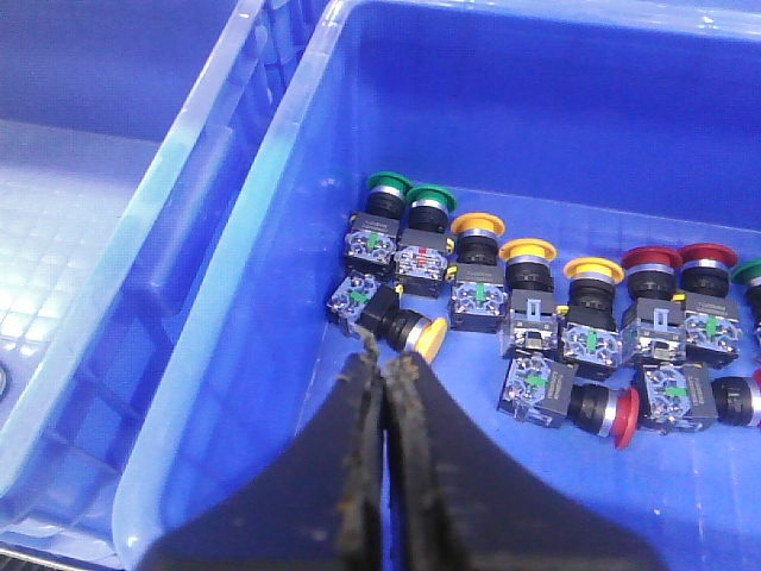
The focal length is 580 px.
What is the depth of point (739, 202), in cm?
41.7
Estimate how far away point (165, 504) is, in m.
0.204
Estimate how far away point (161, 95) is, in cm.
44.6
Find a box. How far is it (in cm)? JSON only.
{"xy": [598, 124], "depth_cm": 38.5}
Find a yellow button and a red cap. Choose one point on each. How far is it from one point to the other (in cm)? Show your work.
Yellow button: at (524, 246), depth ≈ 39.7 cm
Red cap: at (648, 255), depth ≈ 39.1 cm
Gap in the image plane ≈ 8.1 cm
Depth gap = 39.7 − 39.1 = 0.6 cm
Distance = √(gap in the image plane² + depth gap²) = √(8.1² + 0.6²) = 8.1 cm
